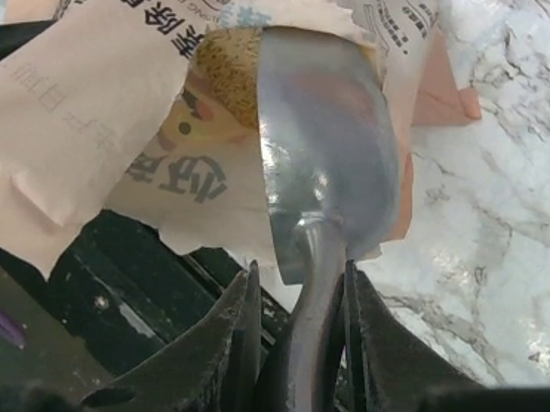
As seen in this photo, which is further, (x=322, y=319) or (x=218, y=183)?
(x=218, y=183)

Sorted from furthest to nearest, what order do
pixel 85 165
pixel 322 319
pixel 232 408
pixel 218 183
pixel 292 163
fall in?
pixel 218 183 → pixel 85 165 → pixel 292 163 → pixel 322 319 → pixel 232 408

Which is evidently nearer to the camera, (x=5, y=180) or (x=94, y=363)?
(x=5, y=180)

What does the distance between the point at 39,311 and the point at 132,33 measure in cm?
39.5

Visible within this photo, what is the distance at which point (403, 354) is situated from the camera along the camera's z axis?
8.7 cm

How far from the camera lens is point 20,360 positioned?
536mm

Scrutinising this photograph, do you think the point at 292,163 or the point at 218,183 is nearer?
the point at 292,163

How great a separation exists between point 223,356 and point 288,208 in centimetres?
7.3

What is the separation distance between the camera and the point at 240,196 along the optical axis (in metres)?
0.213

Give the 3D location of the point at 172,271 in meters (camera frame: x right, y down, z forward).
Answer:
(-0.079, 0.052, 0.468)

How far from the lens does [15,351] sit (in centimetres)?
53.5

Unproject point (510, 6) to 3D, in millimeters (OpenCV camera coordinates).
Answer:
(144, -122, 341)

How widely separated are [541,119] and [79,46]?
0.924ft

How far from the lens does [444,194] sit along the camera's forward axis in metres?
0.381

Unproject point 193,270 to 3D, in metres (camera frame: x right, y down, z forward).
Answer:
(-0.063, 0.050, 0.464)

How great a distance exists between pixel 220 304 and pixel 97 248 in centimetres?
39.1

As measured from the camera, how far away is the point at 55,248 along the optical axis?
174mm

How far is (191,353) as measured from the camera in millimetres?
91

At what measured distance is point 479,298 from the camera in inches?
15.26

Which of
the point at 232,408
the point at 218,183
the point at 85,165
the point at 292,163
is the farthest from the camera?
the point at 218,183

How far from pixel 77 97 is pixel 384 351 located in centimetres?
13.2

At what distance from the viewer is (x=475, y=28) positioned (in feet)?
1.153
